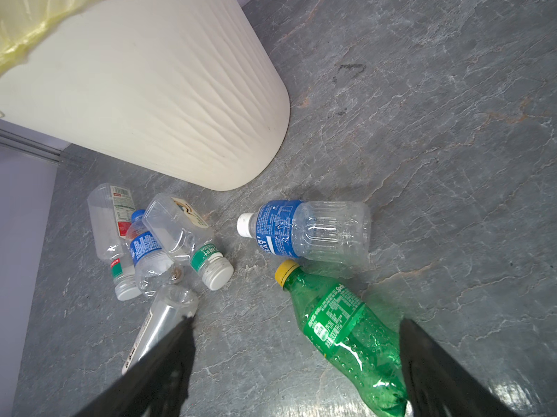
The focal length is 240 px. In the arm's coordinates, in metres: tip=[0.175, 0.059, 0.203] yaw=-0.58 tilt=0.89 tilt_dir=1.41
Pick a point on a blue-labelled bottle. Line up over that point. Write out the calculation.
Blue-labelled bottle: at (302, 228)
Going straight down, the gripper lands at: (373, 301)
Gap right in the picture ~ -0.056 m
Gap up in the picture ~ 0.069 m
Picture right, in the arm's axes = (cos(yaw), sin(yaw)) = (cos(-0.58), sin(-0.58)) = (0.836, -0.548)
Picture up, in the arm's axes = (-sin(yaw), cos(yaw)) = (0.548, 0.836)
Move = gap right * picture right + gap up * picture up = -0.056 * (0.836, -0.548) + 0.069 * (0.548, 0.836) = (-0.009, 0.088) m
Goal = tip + move = (0.175, 0.059) + (-0.009, 0.088) = (0.166, 0.147) m
Distance to move = sqrt((-0.009)**2 + 0.088**2) = 0.088 m
Lined up already (within 0.02 m)? 0.088 >= 0.02, so no
